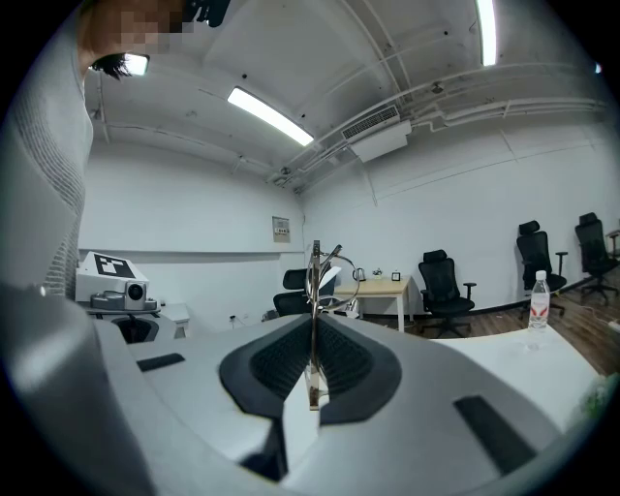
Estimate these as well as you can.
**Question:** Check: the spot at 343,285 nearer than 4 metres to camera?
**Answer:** yes

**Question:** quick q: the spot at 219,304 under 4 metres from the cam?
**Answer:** yes

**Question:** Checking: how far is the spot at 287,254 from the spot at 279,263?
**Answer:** Approximately 0.29 metres.

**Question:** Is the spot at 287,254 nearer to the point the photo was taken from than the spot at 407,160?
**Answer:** no

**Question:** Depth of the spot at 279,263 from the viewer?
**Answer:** Roughly 2.99 metres from the viewpoint.

